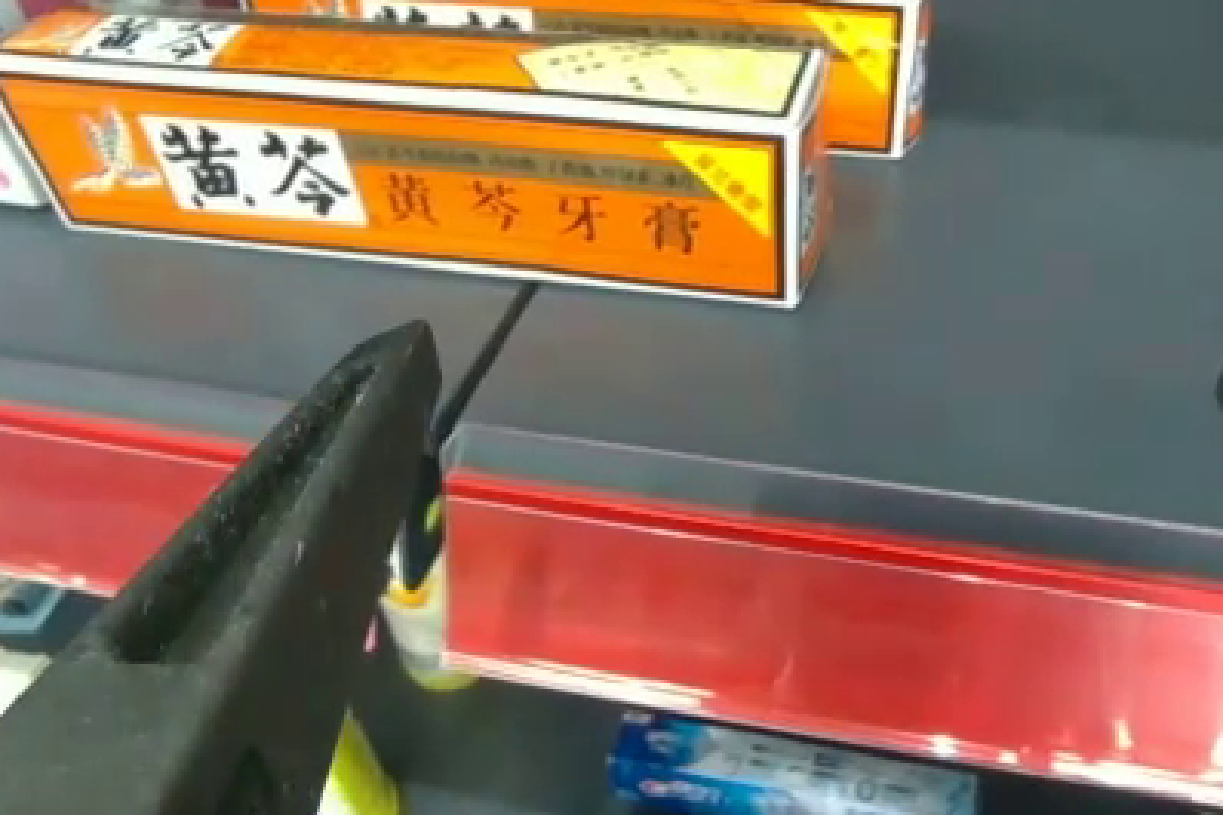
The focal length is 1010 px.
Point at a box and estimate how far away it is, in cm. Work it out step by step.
Pixel: (499, 155)
Endpoints: (397, 260), (412, 29)
Size in pixels = sqrt((412 - 397)**2 + (260 - 29)**2) = 231 px
Real size ~ 5.4 cm
Distance from the camera = focal length * real size / size in pixels = 1010 * 5.4 / 231 = 23.6 cm
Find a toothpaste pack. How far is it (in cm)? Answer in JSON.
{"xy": [782, 785], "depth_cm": 55.3}
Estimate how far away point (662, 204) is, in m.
0.226
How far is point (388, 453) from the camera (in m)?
0.111
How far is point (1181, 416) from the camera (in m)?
0.209
